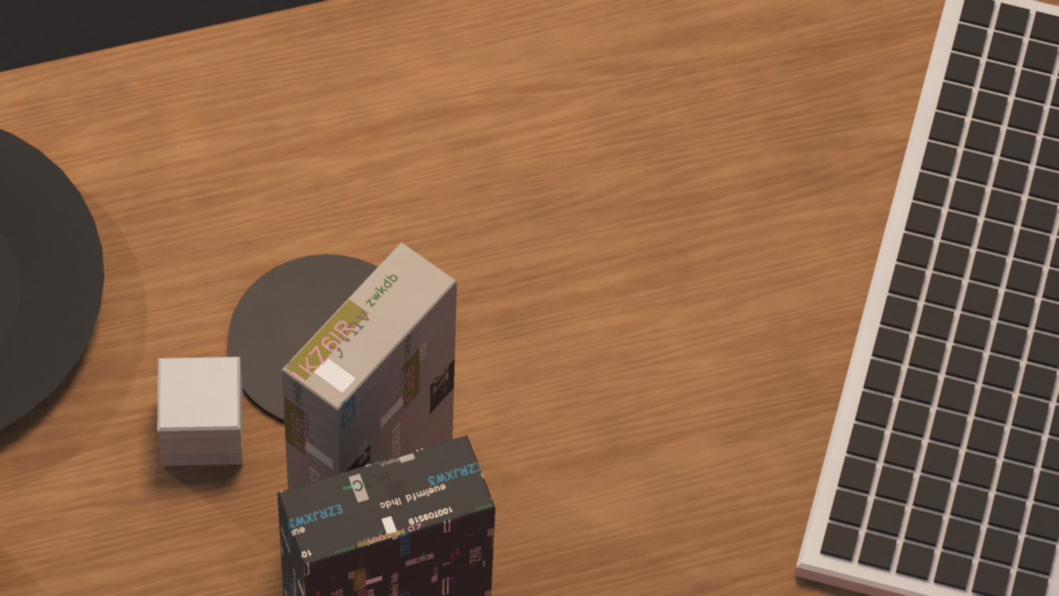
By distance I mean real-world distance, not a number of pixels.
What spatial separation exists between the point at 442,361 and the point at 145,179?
24.6 centimetres

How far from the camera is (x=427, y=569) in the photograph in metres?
1.81

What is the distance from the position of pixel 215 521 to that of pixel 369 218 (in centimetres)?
18.9

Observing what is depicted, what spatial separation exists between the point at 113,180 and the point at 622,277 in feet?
0.88

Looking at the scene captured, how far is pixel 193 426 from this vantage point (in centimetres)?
194.3

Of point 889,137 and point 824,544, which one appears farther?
point 889,137

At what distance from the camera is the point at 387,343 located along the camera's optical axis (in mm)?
1820

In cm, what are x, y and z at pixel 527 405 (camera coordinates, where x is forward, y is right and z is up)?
(199.9, -0.1, -5.4)

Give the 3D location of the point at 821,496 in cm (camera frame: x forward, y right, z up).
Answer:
(196.4, 14.4, -9.8)

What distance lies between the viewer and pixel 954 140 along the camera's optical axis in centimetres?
206.3

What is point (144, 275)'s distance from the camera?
2029 millimetres

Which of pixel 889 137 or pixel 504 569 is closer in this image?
pixel 504 569

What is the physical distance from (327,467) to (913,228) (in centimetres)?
35.8

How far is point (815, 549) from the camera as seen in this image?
6.397ft

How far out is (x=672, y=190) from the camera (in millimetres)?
2063

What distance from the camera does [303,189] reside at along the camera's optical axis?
6.748 feet

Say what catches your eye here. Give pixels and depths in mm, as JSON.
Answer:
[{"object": "keyboard", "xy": [958, 336], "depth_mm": 2006}]
